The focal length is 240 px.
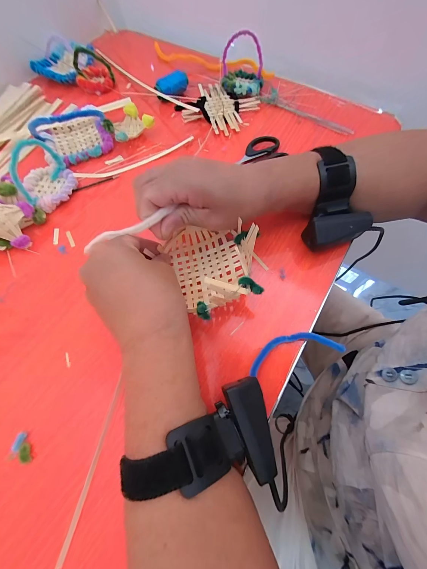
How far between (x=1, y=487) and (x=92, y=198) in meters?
0.310

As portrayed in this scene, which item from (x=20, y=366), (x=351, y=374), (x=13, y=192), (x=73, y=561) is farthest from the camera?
(x=13, y=192)

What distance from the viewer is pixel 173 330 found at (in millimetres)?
172

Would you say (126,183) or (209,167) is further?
(126,183)

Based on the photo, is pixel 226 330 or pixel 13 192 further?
pixel 13 192

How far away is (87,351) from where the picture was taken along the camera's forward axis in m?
0.238

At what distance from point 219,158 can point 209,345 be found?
0.276 metres

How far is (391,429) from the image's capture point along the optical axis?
5.94 inches

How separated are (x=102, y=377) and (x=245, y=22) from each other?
51.4 centimetres

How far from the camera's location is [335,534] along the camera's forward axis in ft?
0.843

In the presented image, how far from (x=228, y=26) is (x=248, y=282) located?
44.0cm

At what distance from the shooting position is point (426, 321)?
0.592 feet

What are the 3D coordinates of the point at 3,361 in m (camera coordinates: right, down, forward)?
(-0.207, 0.078, 0.243)

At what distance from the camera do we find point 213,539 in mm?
122

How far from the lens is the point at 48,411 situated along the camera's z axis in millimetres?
217

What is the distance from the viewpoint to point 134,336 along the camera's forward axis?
167mm

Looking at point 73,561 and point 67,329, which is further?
point 67,329

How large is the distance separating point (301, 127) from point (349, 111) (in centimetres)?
9.6

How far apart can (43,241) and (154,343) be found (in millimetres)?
232

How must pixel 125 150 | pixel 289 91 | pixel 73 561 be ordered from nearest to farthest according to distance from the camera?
1. pixel 73 561
2. pixel 125 150
3. pixel 289 91

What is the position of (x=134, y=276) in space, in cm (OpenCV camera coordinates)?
(-5.7, -0.5, 17.9)

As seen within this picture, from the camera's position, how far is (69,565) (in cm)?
17.0

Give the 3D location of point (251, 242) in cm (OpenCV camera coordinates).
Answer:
(3.9, -4.0, 23.6)
